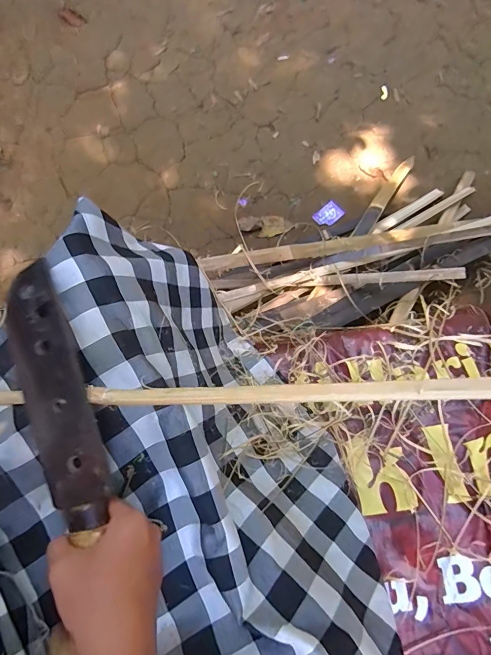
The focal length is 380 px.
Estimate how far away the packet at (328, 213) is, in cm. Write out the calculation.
Endpoints: (317, 224), (339, 206)
Real size: about 8.5 cm
Size in the image = sqrt((339 - 317)^2 + (224 - 206)^2) = 28 px
Depth = focal length * real size / size in the image = 380 * 8.5 / 28 = 115.4 cm
